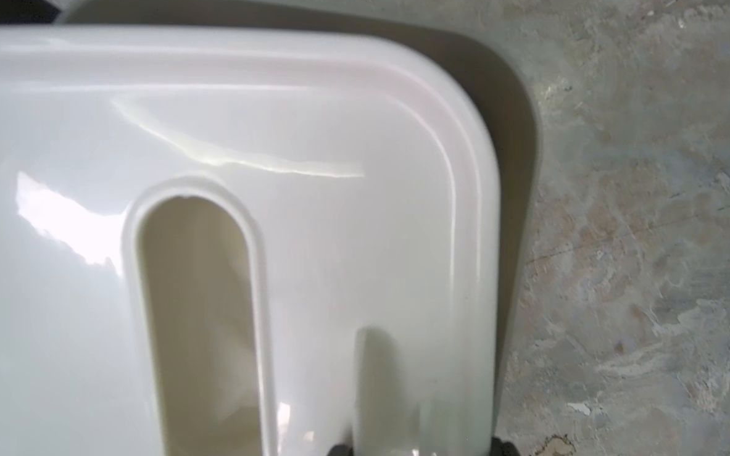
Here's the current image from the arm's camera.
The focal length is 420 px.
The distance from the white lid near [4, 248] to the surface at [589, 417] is 220 millimetres.
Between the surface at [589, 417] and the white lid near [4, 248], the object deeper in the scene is the surface at [589, 417].
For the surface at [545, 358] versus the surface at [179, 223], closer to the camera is the surface at [179, 223].
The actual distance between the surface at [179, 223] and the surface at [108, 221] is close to 13 millimetres.
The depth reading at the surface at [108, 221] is 94 millimetres.
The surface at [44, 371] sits 100 millimetres from the camera.
